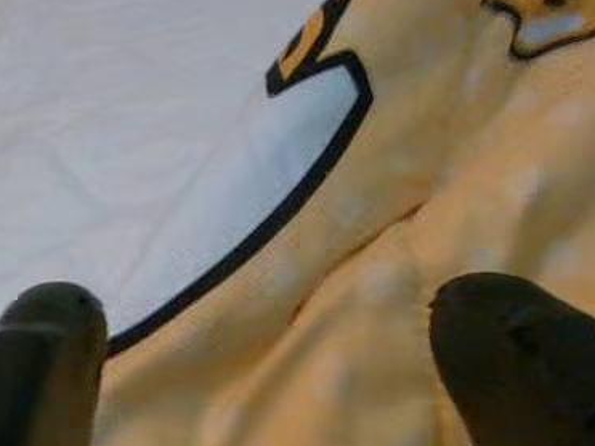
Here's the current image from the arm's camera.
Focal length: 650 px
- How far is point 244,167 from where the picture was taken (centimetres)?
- around 17.0 centimetres
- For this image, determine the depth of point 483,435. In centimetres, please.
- around 9.1 centimetres
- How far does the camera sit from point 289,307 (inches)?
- around 6.2 inches
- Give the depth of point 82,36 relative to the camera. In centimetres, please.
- around 49.4 centimetres
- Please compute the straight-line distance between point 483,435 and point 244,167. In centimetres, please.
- around 9.8 centimetres
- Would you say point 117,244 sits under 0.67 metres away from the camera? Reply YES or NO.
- YES
